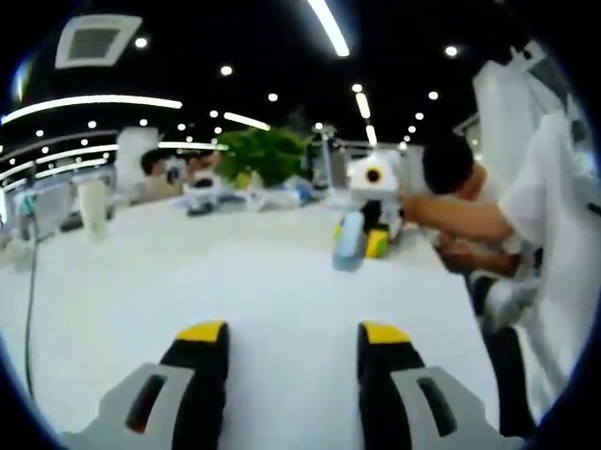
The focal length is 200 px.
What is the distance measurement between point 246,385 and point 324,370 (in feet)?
0.143

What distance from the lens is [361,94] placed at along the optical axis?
3.342m

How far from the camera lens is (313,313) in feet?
0.465

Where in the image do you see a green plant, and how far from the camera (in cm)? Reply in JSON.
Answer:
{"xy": [263, 155], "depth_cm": 52.5}

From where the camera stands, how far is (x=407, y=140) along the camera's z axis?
450.9 centimetres

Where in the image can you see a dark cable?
(31, 291)

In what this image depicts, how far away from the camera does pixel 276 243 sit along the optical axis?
298mm

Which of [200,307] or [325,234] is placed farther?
[325,234]

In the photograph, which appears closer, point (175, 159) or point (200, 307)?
point (200, 307)

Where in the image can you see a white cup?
(93, 208)

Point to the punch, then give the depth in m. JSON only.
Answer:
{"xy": [347, 247], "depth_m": 0.193}

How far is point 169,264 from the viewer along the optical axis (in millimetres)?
210

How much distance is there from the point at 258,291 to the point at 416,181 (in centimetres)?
580.3

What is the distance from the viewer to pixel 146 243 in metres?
0.278

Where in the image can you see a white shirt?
(554, 234)

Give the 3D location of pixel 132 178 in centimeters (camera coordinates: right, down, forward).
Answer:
(-420.0, -136.6, 361.7)

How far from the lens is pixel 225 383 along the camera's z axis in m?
0.078

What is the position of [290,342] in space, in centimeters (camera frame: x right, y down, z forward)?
(-0.5, 7.0, 11.4)

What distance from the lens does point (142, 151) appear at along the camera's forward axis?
3.755m

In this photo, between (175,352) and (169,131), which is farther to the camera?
(169,131)

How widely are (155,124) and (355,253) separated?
20.947ft

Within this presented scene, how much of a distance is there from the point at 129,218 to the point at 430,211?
32.58 inches
